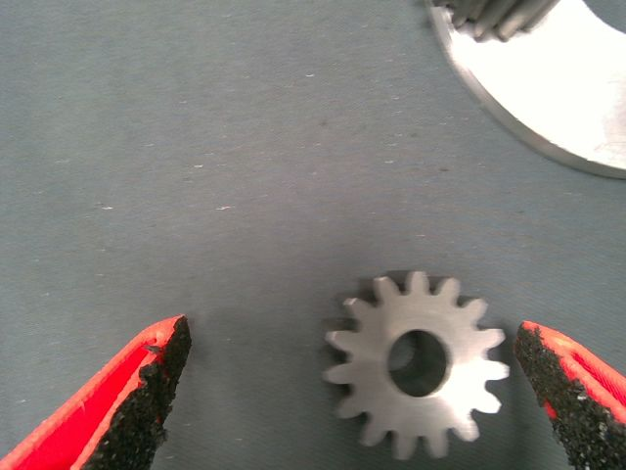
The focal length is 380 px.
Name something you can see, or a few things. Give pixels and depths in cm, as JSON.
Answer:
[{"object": "smaller gear", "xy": [417, 362], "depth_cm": 10.6}]

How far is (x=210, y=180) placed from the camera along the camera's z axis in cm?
11.2

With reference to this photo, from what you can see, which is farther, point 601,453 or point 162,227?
point 162,227

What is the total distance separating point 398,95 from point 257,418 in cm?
10.5

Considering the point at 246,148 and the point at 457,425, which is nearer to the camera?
the point at 457,425

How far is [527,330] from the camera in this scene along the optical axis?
0.091 metres

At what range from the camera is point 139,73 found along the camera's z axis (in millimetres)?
113

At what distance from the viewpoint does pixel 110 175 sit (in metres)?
0.110

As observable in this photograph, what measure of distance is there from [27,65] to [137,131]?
37 millimetres

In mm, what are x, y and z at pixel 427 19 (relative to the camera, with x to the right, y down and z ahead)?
(35, -71, 122)

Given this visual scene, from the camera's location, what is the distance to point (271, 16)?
118 mm

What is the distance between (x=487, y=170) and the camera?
119 mm

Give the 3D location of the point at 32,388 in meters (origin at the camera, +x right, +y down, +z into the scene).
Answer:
(-0.079, 0.041, 0.104)

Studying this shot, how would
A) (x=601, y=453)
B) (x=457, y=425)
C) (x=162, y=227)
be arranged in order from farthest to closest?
(x=162, y=227), (x=457, y=425), (x=601, y=453)

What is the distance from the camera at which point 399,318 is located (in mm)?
92

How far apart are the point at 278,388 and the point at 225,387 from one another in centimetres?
1.5

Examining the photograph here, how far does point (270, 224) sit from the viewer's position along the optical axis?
4.43 inches

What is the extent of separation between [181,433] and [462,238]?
99 millimetres
